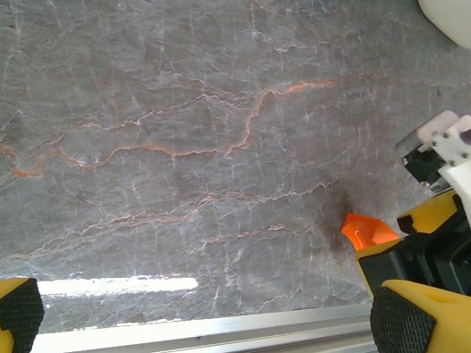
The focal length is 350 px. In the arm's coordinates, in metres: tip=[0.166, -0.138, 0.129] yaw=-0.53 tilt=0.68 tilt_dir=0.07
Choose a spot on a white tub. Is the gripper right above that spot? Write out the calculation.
White tub: pixel (455, 0)
Going straight down, the gripper lands at: (87, 214)
Offset right in the picture ≈ 0.322 m
Offset up in the picture ≈ 0.161 m
Picture right, in the arm's axes = (cos(yaw), sin(yaw)) = (cos(-0.53), sin(-0.53)) = (0.863, -0.506)
Picture up, in the arm's axes = (-sin(yaw), cos(yaw)) = (0.506, 0.863)
Move = offset right × picture right + offset up × picture up = 0.322 × (0.863, -0.506) + 0.161 × (0.506, 0.863) = (0.359, -0.024) m
New position = tip + move = (0.166, -0.138) + (0.359, -0.024) = (0.525, -0.162) m
Distance to move = √(0.359² + (-0.024)²) = 0.360 m
Lined up (within 0.02 m)? 0.360 ≥ 0.02, so no
